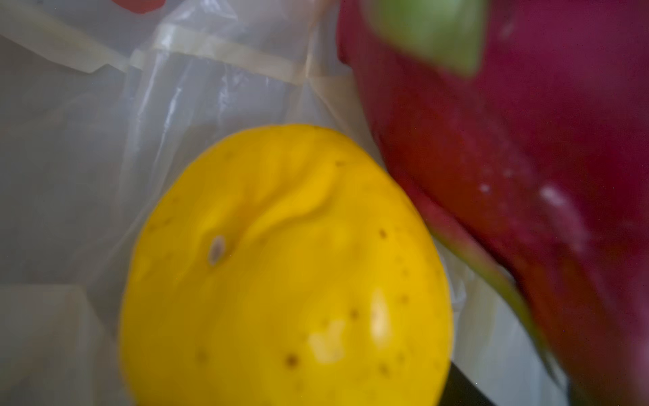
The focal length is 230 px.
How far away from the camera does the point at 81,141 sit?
4.31 inches

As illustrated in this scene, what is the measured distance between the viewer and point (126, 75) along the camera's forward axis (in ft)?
0.374

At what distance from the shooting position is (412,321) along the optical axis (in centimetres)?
5.5

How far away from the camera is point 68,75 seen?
0.111m

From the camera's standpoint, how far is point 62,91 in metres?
0.110

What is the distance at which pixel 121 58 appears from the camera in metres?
0.115

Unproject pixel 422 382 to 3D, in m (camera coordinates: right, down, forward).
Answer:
(0.026, 0.042, 0.056)

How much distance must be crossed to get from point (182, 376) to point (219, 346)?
1.2cm

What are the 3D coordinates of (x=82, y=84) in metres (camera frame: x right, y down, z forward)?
(-0.116, -0.053, 0.112)

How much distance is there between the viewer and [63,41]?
4.38 inches

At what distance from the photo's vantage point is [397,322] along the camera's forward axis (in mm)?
52

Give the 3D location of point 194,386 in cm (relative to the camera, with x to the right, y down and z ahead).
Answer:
(-2.6, 3.7, 4.8)

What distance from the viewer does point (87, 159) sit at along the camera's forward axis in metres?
0.109
